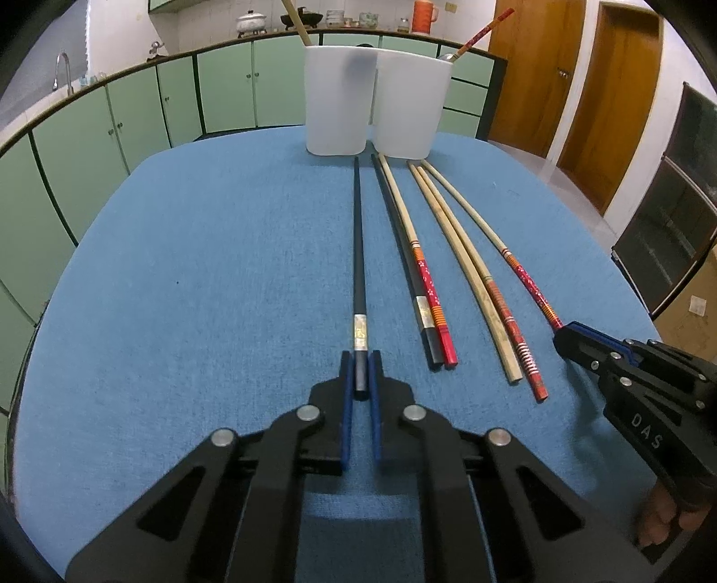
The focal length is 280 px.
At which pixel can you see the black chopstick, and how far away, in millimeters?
(359,251), 172 millimeters

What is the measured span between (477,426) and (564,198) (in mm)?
2103

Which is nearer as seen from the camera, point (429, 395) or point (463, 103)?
point (429, 395)

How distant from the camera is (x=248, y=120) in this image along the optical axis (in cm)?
159.9

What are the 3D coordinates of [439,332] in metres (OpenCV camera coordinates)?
(0.040, 0.020, 0.137)

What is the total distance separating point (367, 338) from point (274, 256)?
0.265 ft

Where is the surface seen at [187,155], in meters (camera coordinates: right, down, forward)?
(-0.230, -0.186, 0.280)

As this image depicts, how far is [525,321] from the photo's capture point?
149 mm

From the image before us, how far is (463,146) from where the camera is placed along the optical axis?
0.338m

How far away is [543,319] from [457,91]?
187.5cm

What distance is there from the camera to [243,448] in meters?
0.063

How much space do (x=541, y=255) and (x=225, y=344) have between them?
23.6 cm

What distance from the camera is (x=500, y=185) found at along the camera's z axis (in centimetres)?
26.6

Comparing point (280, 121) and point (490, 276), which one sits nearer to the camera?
point (490, 276)

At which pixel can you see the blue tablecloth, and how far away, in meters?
(202, 292), 0.147 meters

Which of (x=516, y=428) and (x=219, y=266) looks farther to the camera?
(x=219, y=266)

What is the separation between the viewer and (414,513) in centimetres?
8.4

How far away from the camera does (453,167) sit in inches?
11.02

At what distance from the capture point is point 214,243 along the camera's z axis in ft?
0.568
